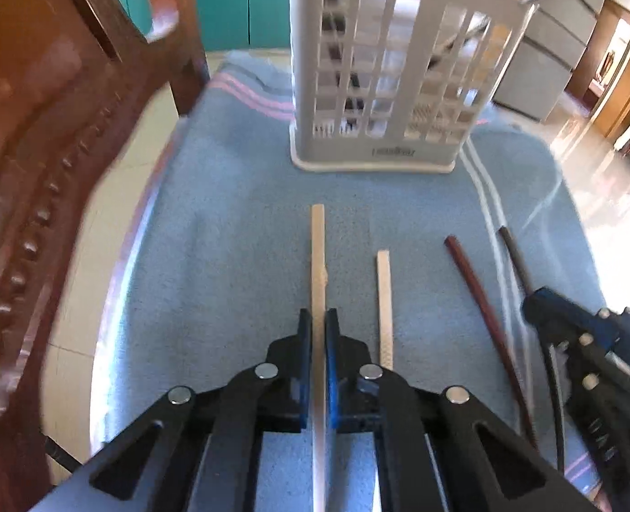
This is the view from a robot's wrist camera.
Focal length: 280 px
- lens-to-point (317, 280) distance (cm): 14.6
- depth separation point (406, 431) to point (338, 178) (cm): 13.5
- camera distance difference point (523, 228) vs point (314, 121) (cm): 3.4
- camera depth of point (421, 332) (cm): 14.3
- point (313, 96) camera depth (cm): 13.3
